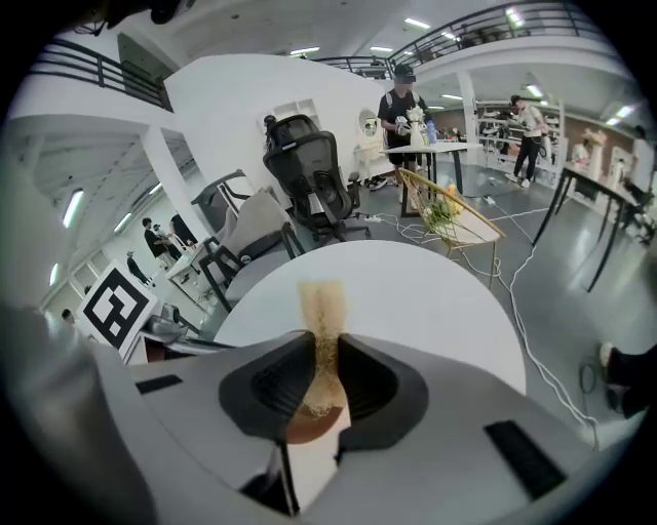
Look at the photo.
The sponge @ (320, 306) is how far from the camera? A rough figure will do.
Its depth is about 10cm.
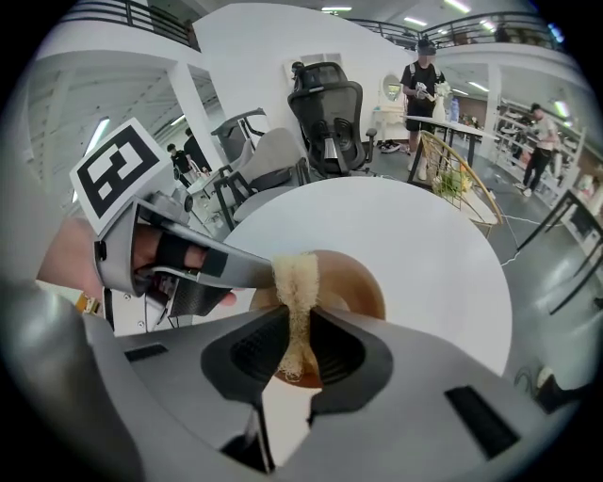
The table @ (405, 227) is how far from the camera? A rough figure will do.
Its depth is about 20cm.
